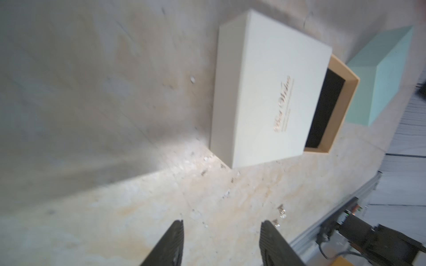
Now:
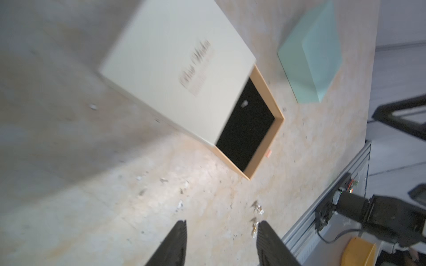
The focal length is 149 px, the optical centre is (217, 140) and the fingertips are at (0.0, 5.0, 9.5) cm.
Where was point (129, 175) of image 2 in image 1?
[199, 154]
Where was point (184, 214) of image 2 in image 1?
[227, 202]
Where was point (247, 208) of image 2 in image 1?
[273, 209]
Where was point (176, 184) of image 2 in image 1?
[230, 172]
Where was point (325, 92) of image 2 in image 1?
[374, 118]
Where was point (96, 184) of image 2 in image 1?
[173, 155]
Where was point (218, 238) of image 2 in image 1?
[244, 230]
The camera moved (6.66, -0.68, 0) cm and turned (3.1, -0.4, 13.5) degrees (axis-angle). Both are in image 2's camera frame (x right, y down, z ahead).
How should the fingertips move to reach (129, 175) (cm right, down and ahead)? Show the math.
In image 1: (199, 154)
Lens distortion: small
Without the rotation = (199, 154) rotated by (-3.1, 0.4, -13.5) degrees = (205, 166)
Parallax in x = 205 − 129 = 76 px
Pixels from centre = 205 − 217 = -12 px
Depth = (focal length × move right − pixels from centre × move ahead) ÷ parallax = (149 × 6.66 − (-12) × 0) ÷ 76 = (992.34 − 0) ÷ 76 = 992.34 ÷ 76 = 13.1 cm
Right of the camera ≈ -7.9 cm
Down from the camera ≈ 2.9 cm
Offset = (right, down, depth) − fingertips = (-7.9, 2.9, 13.1) − (0.0, 5.0, 9.5) = (-7.9, -2.1, 3.6) cm
Between the fingers? no
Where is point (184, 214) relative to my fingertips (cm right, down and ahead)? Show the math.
In image 1: (227, 202)
Lens distortion: small
Without the rotation = (227, 202) rotated by (-3.1, 0.4, -13.5) degrees = (244, 207)
Parallax in x = 244 − 184 = 60 px
Pixels from centre = 244 − 217 = 27 px
Depth = (focal length × move right − pixels from centre × move ahead) ÷ parallax = (149 × 6.66 − 27 × 0) ÷ 60 = (992.34 − 0) ÷ 60 = 992.34 ÷ 60 = 16.5 cm
Right of the camera ≈ -3.8 cm
Down from the camera ≈ 7.7 cm
Offset = (right, down, depth) − fingertips = (-3.8, 7.7, 16.5) − (0.0, 5.0, 9.5) = (-3.8, 2.7, 7.0) cm
Between the fingers? no
